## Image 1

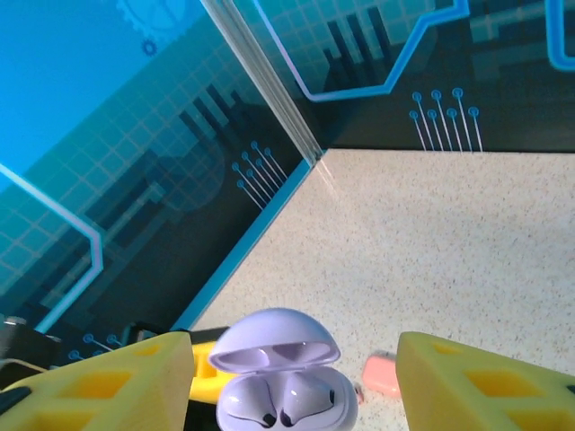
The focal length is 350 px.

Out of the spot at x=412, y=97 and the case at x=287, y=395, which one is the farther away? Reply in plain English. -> Between the spot at x=412, y=97 and the case at x=287, y=395, the one lying at greater depth is the spot at x=412, y=97.
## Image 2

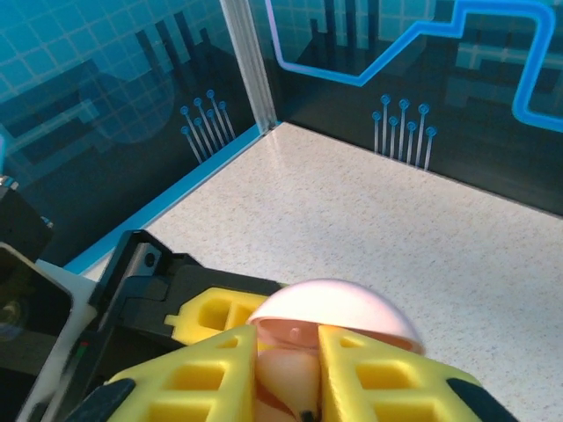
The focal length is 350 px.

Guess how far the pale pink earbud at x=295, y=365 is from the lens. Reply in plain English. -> The pale pink earbud at x=295, y=365 lies at roughly 2.9 in from the camera.
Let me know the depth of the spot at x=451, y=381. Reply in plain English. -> The range from the camera to the spot at x=451, y=381 is 2.4 in.
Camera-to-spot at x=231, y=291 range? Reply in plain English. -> Measured from the camera, the spot at x=231, y=291 is 4.6 in away.
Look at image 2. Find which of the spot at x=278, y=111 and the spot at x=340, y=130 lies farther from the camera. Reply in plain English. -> Of the spot at x=278, y=111 and the spot at x=340, y=130, the camera is farther from the spot at x=278, y=111.
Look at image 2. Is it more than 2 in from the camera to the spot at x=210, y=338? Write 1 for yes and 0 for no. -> 1
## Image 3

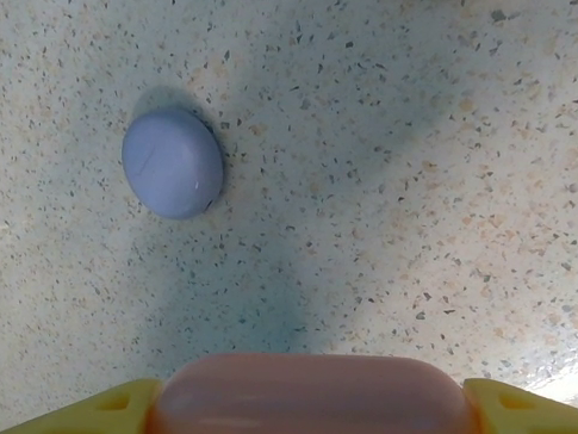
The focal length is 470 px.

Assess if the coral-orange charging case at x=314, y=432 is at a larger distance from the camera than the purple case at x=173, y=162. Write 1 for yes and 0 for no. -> 0
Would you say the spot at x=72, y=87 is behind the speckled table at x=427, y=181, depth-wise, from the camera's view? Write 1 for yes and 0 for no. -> 1
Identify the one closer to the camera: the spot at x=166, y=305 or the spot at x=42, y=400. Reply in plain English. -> Comparing the spot at x=166, y=305 with the spot at x=42, y=400, the nearer to the camera is the spot at x=166, y=305.
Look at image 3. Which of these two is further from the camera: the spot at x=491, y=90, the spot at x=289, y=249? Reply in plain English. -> When the spot at x=491, y=90 and the spot at x=289, y=249 are compared by camera distance, the farther is the spot at x=289, y=249.
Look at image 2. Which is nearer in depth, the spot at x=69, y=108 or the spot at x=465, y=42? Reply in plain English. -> Depth-wise, of the spot at x=69, y=108 and the spot at x=465, y=42, the nearer is the spot at x=465, y=42.
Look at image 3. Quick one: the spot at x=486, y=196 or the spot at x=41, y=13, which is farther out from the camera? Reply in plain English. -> Comparing the spot at x=41, y=13 with the spot at x=486, y=196, the object at greater depth is the spot at x=41, y=13.
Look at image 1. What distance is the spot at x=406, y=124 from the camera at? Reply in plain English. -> The depth of the spot at x=406, y=124 is 27.5 in.
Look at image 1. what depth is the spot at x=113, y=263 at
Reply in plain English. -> Along the camera's viewing axis, the spot at x=113, y=263 is 26.9 in out.
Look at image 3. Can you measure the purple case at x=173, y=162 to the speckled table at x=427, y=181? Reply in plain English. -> The real-world distance between the purple case at x=173, y=162 and the speckled table at x=427, y=181 is approximately 4.0 in.
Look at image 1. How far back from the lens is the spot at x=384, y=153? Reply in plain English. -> The range from the camera to the spot at x=384, y=153 is 30.8 in.
